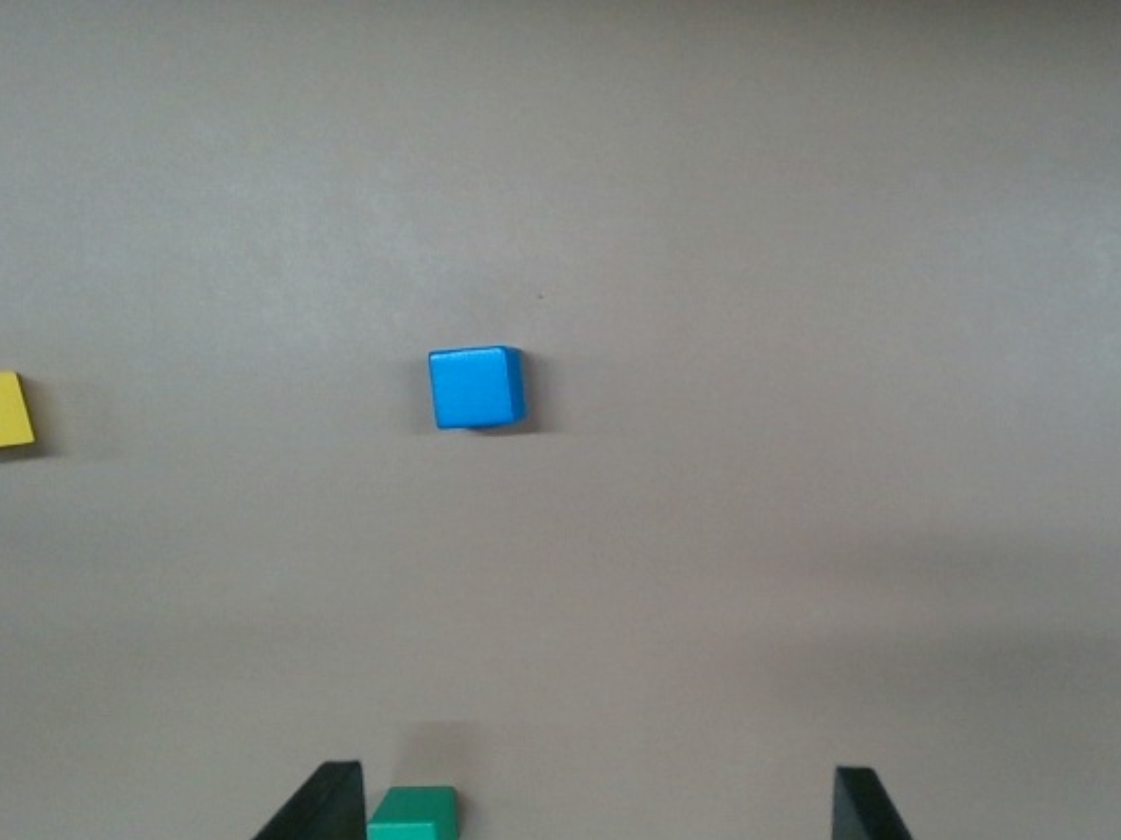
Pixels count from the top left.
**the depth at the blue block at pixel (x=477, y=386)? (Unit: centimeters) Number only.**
50.7

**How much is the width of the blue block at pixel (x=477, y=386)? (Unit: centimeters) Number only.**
5.9

